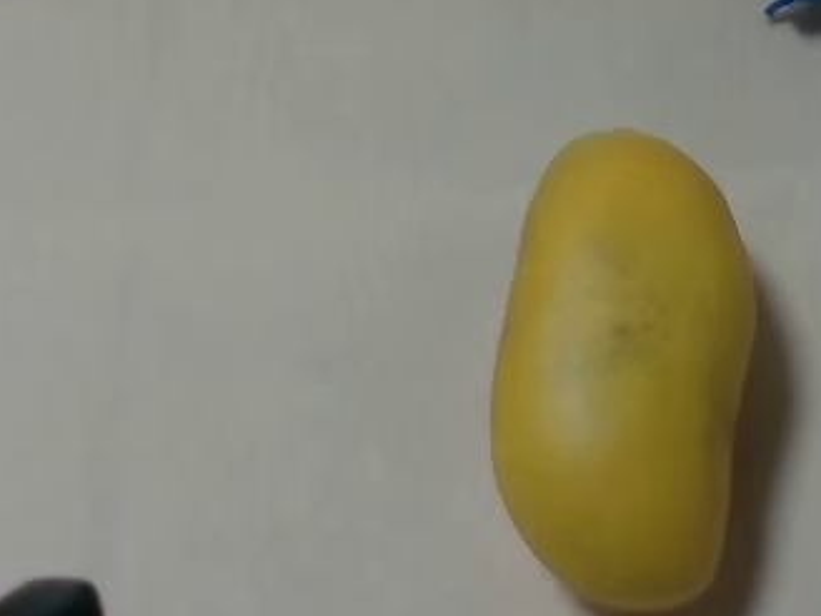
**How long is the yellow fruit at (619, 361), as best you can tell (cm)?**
It measures roughly 11.3 centimetres.

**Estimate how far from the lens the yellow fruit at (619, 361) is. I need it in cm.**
34.5 centimetres or so.

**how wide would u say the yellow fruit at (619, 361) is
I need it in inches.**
Best guess: 2.3 inches.

